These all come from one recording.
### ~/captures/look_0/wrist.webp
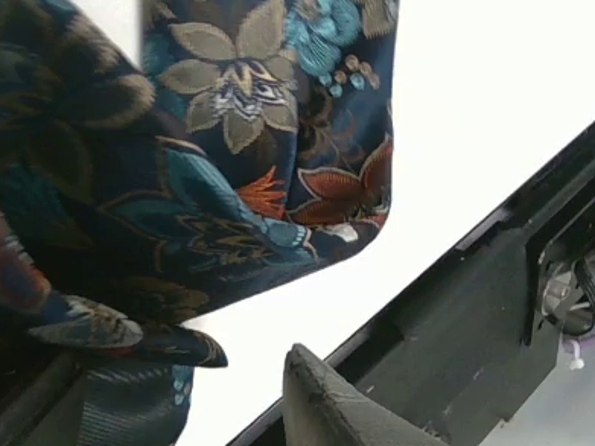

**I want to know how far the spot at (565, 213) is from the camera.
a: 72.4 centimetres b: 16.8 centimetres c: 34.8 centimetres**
c

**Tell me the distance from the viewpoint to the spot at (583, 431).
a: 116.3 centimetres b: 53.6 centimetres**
b

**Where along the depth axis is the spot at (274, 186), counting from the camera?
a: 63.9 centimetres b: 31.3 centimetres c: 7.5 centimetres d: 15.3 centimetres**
d

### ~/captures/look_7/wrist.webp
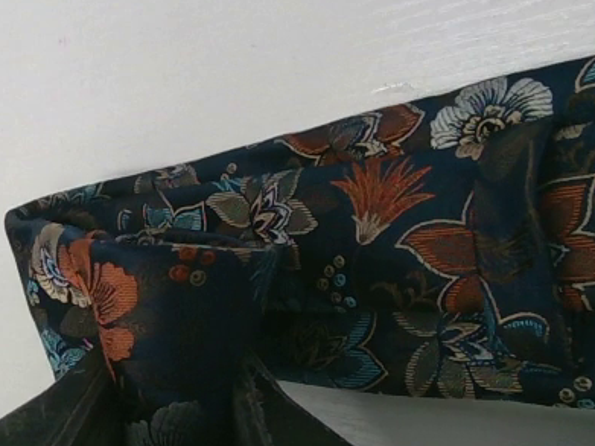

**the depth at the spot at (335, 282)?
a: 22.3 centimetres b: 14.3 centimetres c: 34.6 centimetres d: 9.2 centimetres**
b

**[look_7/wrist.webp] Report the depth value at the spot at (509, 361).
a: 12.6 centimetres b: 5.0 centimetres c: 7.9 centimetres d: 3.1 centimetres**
a

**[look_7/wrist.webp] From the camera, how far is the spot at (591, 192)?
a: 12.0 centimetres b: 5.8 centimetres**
a

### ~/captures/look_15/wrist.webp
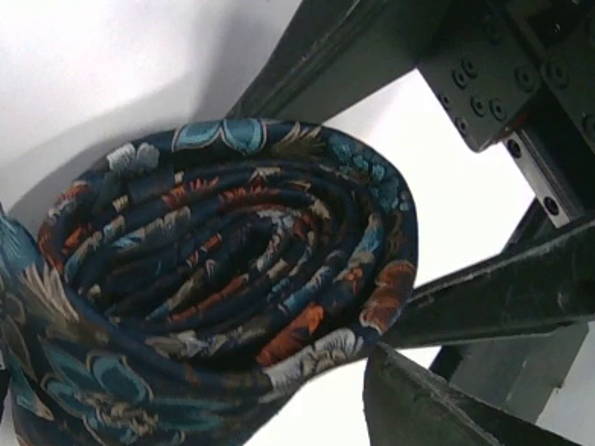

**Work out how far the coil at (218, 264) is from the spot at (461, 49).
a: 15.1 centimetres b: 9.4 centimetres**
b

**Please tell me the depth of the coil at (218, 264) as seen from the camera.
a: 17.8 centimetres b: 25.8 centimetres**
a

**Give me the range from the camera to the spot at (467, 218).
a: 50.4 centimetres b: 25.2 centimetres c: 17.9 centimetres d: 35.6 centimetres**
d

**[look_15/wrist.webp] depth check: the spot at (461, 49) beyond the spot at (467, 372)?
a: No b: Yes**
a

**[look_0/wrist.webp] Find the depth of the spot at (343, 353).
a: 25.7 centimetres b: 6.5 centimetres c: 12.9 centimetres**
a

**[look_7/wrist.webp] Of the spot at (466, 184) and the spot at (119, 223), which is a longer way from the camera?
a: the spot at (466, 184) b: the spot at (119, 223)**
b

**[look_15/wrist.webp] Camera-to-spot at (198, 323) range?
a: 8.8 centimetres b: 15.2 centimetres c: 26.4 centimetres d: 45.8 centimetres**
b

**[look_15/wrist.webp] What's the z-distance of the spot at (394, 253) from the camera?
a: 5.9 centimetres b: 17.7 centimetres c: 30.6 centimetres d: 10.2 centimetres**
b

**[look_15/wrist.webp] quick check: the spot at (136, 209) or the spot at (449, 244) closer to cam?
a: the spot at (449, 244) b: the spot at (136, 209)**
b

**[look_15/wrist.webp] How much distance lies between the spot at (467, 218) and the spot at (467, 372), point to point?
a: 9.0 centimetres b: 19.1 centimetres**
a

